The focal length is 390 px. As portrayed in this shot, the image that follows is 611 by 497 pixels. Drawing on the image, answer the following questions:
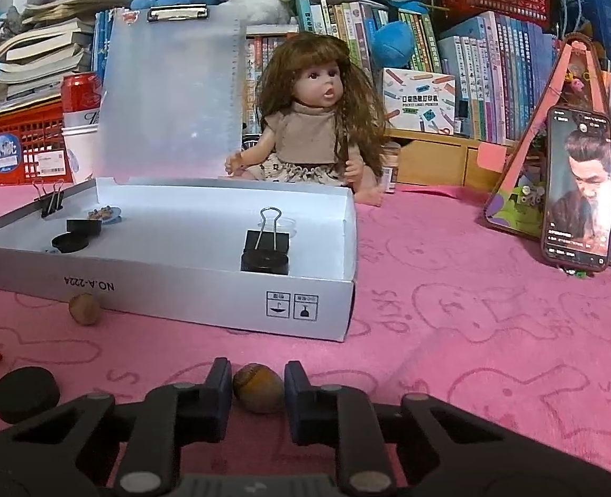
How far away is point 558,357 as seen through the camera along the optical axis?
0.203 metres

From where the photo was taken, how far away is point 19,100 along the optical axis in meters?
0.529

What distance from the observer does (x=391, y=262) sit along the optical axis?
32.6 centimetres

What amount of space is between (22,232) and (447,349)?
1.209 ft

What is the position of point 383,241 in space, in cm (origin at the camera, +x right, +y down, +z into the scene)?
(7.5, -0.8, 37.4)

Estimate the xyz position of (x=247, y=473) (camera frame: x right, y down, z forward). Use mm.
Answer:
(-19, 82, 126)

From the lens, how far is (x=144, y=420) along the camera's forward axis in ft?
0.235

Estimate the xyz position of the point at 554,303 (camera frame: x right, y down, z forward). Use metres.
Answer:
(0.203, 0.040, 0.272)

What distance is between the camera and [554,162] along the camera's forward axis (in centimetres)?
35.0

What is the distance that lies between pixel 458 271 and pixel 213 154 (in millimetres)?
379

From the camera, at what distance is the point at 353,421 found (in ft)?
0.258

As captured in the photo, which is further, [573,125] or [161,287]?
[573,125]

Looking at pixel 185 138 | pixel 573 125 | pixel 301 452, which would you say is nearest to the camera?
pixel 301 452

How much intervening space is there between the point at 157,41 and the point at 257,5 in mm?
177

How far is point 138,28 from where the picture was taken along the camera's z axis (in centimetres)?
53.3

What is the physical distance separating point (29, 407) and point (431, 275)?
285 mm

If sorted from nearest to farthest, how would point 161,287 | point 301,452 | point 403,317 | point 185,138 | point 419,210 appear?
point 301,452, point 161,287, point 403,317, point 419,210, point 185,138

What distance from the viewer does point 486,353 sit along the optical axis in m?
0.206

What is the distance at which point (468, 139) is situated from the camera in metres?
0.581

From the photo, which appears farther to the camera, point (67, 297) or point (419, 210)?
point (419, 210)

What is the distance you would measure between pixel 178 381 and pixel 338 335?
86 mm

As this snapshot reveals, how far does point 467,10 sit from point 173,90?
52.4 cm

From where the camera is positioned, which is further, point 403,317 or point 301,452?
point 403,317
